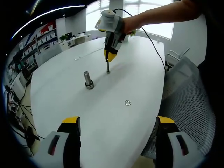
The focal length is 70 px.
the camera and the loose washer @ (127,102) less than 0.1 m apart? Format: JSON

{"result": false}

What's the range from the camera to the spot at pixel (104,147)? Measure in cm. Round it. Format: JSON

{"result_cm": 14}

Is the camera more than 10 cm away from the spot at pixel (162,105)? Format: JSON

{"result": true}

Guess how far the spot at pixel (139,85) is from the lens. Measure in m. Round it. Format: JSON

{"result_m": 0.30}

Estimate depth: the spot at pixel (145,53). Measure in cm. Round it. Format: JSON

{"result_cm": 60}

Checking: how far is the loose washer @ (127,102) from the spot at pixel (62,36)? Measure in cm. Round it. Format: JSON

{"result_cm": 318}

